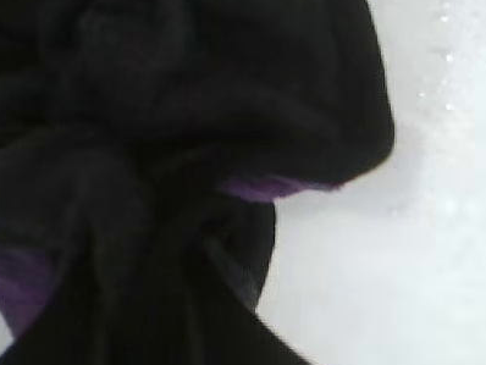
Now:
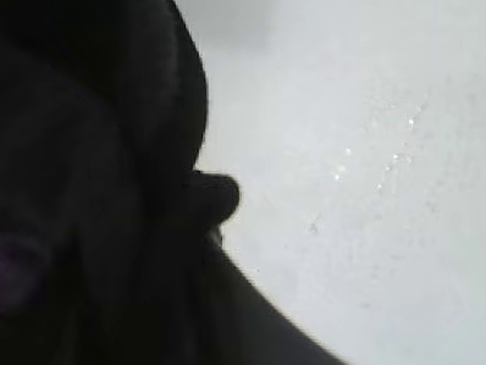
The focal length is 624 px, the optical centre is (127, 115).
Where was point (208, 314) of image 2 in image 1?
on the gripper
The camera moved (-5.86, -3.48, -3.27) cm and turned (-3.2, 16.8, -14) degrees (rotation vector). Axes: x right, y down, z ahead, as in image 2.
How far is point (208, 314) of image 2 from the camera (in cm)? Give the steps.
Match in image 1: it moves with the camera, so can't triangulate
Estimated depth ≈ 8.7 cm
